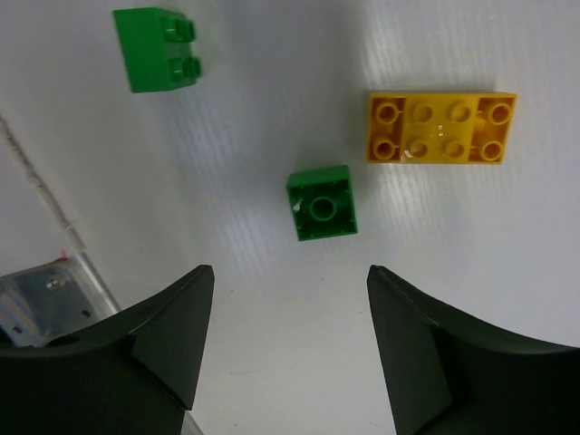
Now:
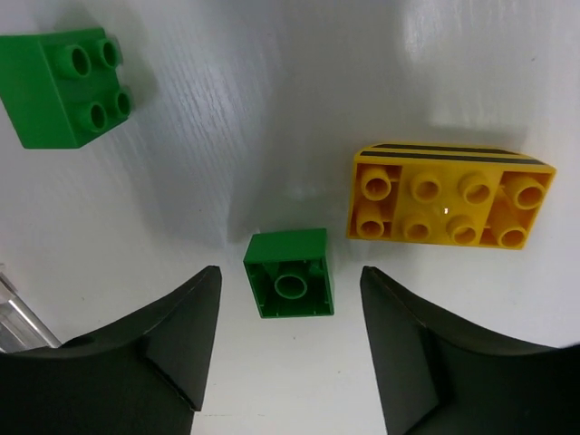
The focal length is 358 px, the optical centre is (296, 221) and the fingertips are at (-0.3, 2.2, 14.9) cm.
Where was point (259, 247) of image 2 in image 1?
[298, 177]
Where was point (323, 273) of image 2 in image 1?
[349, 193]
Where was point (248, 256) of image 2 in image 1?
[290, 183]
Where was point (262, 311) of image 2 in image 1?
[299, 234]
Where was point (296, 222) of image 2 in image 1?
[325, 162]
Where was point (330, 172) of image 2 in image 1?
[351, 117]
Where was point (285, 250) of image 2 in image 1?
[319, 176]
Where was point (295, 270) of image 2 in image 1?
[326, 193]
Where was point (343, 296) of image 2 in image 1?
[364, 219]
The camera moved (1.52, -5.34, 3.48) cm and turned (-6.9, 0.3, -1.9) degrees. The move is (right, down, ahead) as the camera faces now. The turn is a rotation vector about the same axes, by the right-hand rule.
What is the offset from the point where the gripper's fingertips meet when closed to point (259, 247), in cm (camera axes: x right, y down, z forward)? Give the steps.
Match in image 1: (298, 177)
Lens distortion: small
Corrected for the turn = (298, 177) rotated by (6.9, -0.3, 1.9) degrees = (298, 132)
Parallax in y = 132 − 247 = -115 px
Pixels from centre = 132 − 221 = -89 px
Depth = (focal length × move down − pixels from centre × move ahead) / parallax = (358 × (-5.34) − (-89) × 3.48) / (-115) = (-1911.72 − (-309.72)) / (-115) = -1602 / (-115) = 13.9 cm
Right of the camera = (x − centre x) × depth / focal length = (259 − 296) × 13.9 / 358 = -1.4 cm
Down from the camera = (y − centre y) × depth / focal length = (247 − 221) × 13.9 / 358 = 1.0 cm
Offset = (right, down, depth) − fingertips = (-1.4, 1.0, 13.9) − (-0.3, 2.2, 14.9) = (-1.1, -1.2, -1.0) cm
Between the fingers? maybe
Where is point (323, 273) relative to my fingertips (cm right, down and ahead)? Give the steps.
Match in image 1: (349, 193)
Lens distortion: small
Corrected for the turn = (349, 193) rotated by (6.9, -0.3, 1.9) degrees = (350, 151)
Parallax in y = 151 − 273 = -122 px
Pixels from centre = 151 − 221 = -70 px
Depth = (focal length × move down − pixels from centre × move ahead) / parallax = (358 × (-5.34) − (-70) × 3.48) / (-122) = (-1911.72 − (-243.6)) / (-122) = -1668.12 / (-122) = 13.7 cm
Right of the camera = (x − centre x) × depth / focal length = (323 − 296) × 13.7 / 358 = 1.0 cm
Down from the camera = (y − centre y) × depth / focal length = (273 − 221) × 13.7 / 358 = 2.0 cm
Offset = (right, down, depth) − fingertips = (1.0, 2.0, 13.7) − (-0.3, 2.2, 14.9) = (1.3, -0.2, -1.2) cm
Between the fingers? maybe
